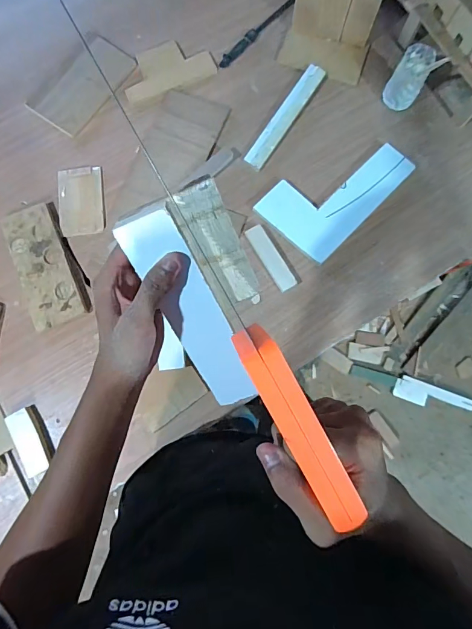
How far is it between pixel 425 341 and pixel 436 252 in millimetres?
801

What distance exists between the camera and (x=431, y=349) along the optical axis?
1.450 m

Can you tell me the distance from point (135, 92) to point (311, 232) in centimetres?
47.2

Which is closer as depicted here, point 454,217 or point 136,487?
point 136,487

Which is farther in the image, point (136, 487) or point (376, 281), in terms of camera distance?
point (376, 281)

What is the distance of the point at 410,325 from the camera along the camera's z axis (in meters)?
1.449

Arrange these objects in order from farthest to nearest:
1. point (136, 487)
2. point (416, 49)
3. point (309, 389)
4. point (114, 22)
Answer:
1. point (309, 389)
2. point (114, 22)
3. point (416, 49)
4. point (136, 487)

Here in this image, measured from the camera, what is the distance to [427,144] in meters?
0.772

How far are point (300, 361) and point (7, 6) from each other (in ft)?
3.266

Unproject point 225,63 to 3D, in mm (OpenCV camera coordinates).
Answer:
(-22, -536, 790)

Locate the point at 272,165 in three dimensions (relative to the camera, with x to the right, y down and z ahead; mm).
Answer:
(73, -299, 759)

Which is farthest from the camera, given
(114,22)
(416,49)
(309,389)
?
(309,389)

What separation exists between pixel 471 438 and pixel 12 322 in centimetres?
149.8

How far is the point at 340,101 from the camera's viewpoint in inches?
30.82

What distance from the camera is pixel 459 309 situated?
146.0cm

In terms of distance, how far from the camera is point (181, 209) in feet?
0.965

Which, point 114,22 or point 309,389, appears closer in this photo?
point 114,22

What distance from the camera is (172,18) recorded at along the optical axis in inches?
31.28

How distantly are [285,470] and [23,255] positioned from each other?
0.666 meters

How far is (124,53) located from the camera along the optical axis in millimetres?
788

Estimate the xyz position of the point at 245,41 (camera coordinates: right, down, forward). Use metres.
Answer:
(0.022, -0.592, 0.799)

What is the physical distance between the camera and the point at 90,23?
2.616ft

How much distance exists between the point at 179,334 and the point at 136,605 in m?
0.182
